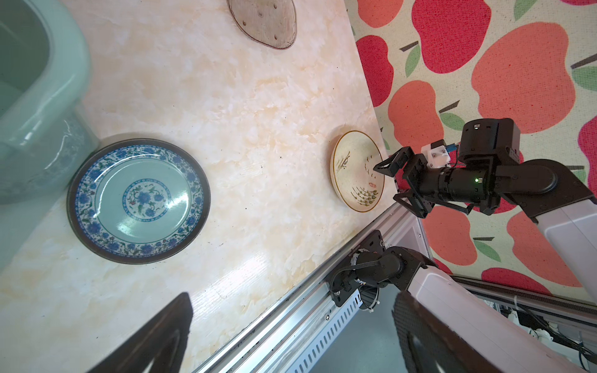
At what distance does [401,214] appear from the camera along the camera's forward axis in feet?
2.02

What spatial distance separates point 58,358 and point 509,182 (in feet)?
1.92

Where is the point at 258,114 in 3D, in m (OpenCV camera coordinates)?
(-0.065, -0.119, 0.388)

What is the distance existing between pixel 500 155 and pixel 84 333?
0.59m

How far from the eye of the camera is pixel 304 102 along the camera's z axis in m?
0.45

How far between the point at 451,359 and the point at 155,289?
33.3 centimetres

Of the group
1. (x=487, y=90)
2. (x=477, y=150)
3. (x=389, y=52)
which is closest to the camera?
(x=477, y=150)

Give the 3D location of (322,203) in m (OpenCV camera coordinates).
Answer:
(0.062, 0.043, 0.454)

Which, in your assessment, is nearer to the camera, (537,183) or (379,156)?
(537,183)

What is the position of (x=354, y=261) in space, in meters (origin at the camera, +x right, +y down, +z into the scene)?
(0.134, 0.165, 0.466)

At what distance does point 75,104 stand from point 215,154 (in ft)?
0.72

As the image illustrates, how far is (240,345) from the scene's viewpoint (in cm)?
33.6

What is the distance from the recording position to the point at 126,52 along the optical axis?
0.29 meters

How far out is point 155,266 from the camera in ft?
0.93

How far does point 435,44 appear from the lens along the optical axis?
0.49m

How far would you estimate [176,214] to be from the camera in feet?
0.98

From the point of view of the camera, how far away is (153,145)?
282 millimetres

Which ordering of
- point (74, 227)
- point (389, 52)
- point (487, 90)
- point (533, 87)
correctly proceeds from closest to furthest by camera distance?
1. point (74, 227)
2. point (533, 87)
3. point (487, 90)
4. point (389, 52)

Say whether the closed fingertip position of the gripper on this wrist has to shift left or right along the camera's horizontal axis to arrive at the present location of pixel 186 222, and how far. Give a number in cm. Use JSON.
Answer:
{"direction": "left", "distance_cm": 15.5}

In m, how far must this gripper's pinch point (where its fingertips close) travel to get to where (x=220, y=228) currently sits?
0.27

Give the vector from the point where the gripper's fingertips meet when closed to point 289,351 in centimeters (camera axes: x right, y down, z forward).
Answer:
(-0.6, 23.7, 28.5)

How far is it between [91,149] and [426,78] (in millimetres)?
673

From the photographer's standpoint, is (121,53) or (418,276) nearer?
(121,53)

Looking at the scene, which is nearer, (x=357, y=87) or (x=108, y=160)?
(x=108, y=160)

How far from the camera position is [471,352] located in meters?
0.06

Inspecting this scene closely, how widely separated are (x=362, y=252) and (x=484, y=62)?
0.46m

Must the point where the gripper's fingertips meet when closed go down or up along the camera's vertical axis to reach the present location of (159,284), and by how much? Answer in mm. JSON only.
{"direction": "down", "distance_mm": 79}
